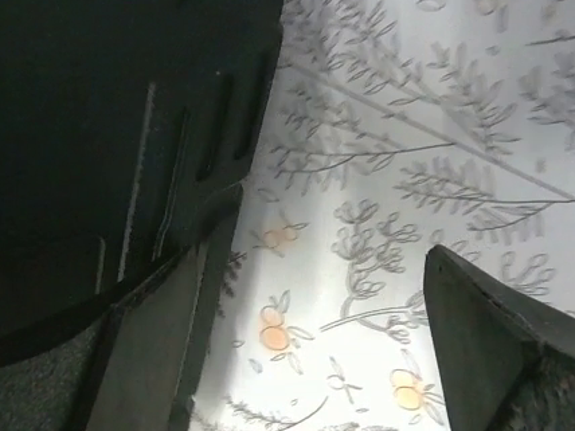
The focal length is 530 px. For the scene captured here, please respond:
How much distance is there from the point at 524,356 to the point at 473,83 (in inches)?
4.11

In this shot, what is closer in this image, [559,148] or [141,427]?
[141,427]

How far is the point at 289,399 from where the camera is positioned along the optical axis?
8.88 inches

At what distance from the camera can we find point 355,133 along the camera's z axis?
0.591ft

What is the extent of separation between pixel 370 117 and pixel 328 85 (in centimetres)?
1.8

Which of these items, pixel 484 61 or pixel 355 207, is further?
pixel 355 207

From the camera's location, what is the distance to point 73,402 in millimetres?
78

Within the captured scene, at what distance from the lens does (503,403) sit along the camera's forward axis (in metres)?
0.09

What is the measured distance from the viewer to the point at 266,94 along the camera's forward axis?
18.0 cm

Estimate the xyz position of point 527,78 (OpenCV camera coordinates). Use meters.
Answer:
(0.072, -0.041, 0.152)

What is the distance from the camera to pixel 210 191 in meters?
0.17

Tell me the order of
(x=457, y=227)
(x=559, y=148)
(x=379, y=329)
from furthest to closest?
(x=379, y=329), (x=457, y=227), (x=559, y=148)

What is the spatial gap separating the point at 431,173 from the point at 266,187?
6.3 centimetres

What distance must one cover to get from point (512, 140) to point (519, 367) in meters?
0.10

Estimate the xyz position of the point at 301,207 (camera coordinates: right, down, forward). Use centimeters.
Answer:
(0.5, -0.3, 19.7)

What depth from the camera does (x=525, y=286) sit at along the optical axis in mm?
170

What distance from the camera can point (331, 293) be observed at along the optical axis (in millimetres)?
202

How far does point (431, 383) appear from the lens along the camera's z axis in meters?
0.20

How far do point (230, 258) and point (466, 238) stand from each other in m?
0.09

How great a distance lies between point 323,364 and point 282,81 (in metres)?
0.11

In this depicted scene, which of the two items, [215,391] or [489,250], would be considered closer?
[489,250]

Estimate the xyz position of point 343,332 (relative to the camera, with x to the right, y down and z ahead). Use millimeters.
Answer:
(22, 45, 205)

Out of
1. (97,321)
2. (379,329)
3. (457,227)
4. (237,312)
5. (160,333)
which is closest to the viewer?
(97,321)
